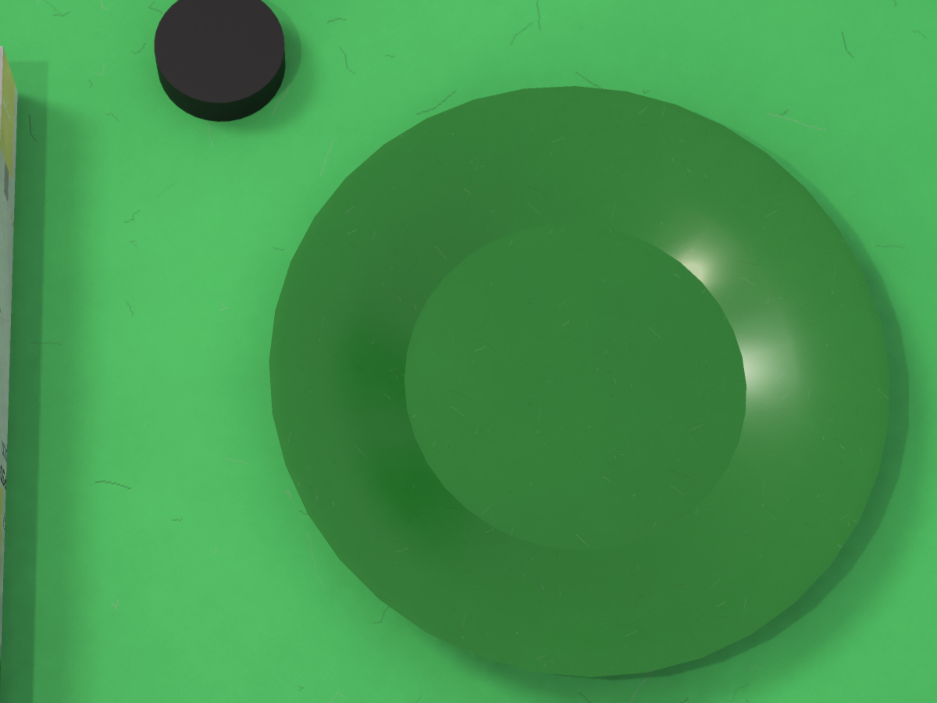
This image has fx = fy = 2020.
The cap at pixel 220,57 and the plate at pixel 579,381 are 13.8 cm apart.
Pixel 696,577 and pixel 529,226 are 11.1 cm apart.
Pixel 687,565 and pixel 178,49 are 20.5 cm apart.
Pixel 799,218 and pixel 233,694 are 20.4 cm apart.
From the lens, pixel 696,577 is about 53.6 cm away.
The z-distance from the camera to the plate at pixel 579,381 is 56.1 cm.
